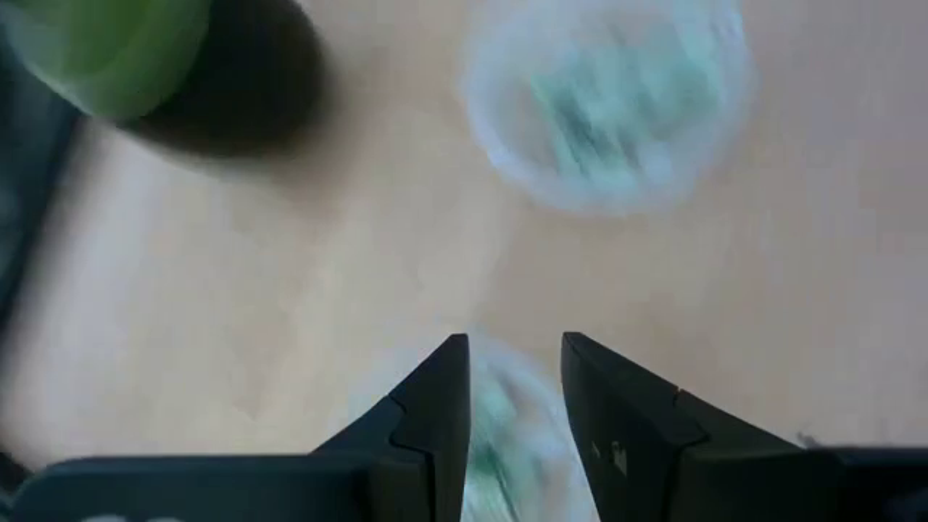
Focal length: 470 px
### For a straight-on approach to the green mug at x=110, y=50, what lateral and vertical repositioning does the gripper need first? Roughly is fine.
16 centimetres left, then 7 centimetres up

### How far forward of the tool tip is the green mug at x=110, y=50, along the tool axis? Roughly is fine.
12 centimetres

